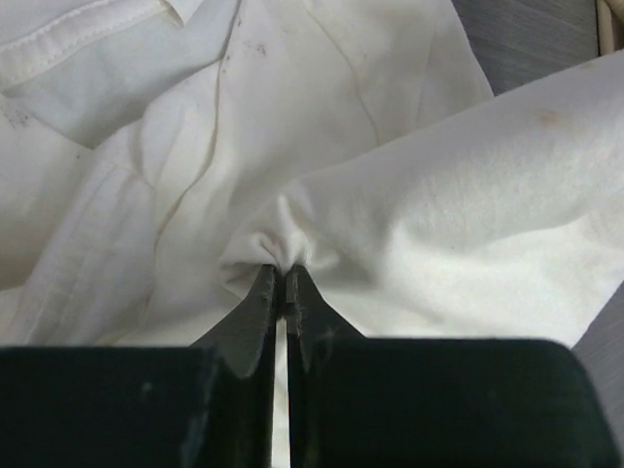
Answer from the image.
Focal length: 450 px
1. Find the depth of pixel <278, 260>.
14.4 cm.
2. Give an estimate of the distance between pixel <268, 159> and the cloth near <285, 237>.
4.1 cm.
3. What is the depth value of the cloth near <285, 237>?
14.4 cm.
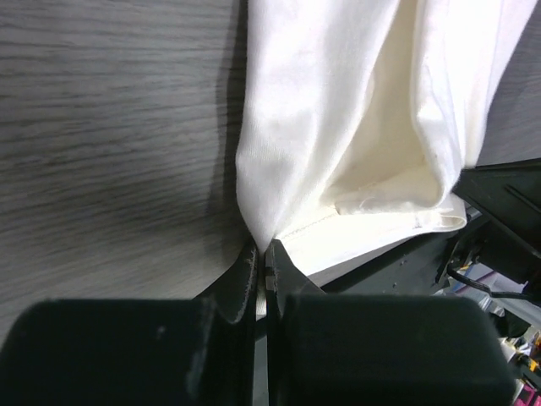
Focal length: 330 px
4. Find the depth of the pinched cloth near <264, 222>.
13.8 cm.
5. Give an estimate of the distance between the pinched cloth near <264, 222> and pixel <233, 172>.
2.4 cm.
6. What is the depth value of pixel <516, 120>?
32.4 cm.
